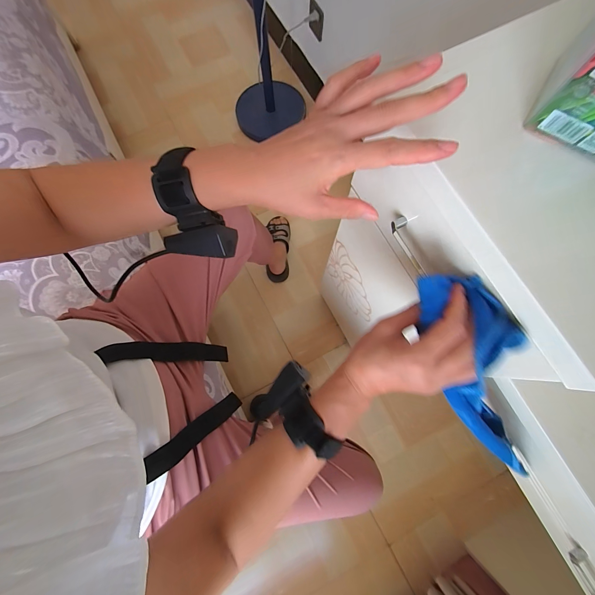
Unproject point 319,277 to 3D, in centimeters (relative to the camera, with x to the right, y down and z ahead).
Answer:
(7.9, -7.4, 103.3)

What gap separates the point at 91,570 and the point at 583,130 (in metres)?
0.44

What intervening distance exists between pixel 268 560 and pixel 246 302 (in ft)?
2.69

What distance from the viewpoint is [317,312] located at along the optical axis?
1.03 metres

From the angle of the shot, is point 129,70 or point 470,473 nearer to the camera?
point 470,473

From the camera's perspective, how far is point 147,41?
1416 millimetres

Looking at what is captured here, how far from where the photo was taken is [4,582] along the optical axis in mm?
139

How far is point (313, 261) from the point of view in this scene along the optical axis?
1055mm

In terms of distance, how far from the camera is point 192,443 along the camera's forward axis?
0.40 metres

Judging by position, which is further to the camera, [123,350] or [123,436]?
[123,350]

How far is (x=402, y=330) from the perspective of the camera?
0.937 ft

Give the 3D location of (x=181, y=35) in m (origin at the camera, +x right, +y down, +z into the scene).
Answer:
(-0.565, -1.270, 1.387)

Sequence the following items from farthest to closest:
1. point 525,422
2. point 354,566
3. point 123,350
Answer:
point 354,566, point 123,350, point 525,422

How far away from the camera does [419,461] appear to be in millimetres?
896

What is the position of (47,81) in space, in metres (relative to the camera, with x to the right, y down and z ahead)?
(-0.593, -0.513, 0.677)

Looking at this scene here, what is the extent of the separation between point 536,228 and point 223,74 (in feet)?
5.11

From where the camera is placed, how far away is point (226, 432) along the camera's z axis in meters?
0.47

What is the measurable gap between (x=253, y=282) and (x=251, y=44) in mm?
1154

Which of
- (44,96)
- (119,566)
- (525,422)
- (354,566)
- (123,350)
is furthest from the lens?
(354,566)

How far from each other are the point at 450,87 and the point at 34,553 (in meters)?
0.37

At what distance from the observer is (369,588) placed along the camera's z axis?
80.1 cm

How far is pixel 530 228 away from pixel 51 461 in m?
0.61

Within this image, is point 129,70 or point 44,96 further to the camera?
point 129,70
